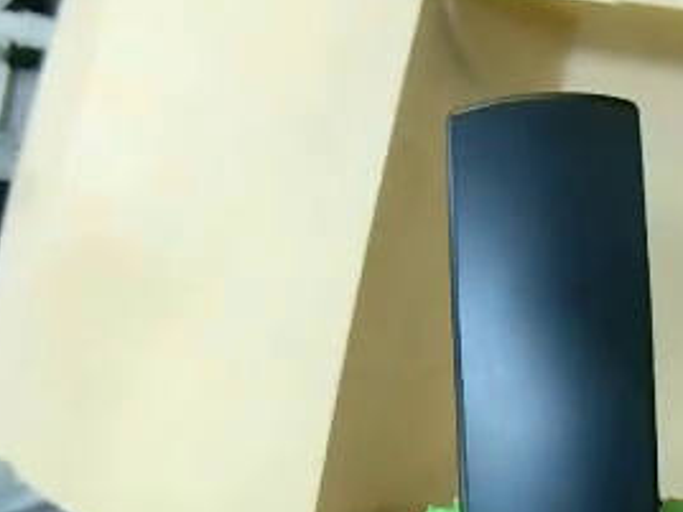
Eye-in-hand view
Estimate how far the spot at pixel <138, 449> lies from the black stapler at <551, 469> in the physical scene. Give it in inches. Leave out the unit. 10.6
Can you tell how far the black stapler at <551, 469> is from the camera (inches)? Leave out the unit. 4.5
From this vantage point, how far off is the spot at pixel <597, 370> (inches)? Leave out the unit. 4.5
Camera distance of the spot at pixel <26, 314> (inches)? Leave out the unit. 15.9
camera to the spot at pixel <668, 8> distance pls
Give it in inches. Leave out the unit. 9.1
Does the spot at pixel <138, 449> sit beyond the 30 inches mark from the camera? no
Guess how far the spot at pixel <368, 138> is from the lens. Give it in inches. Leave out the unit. 12.0
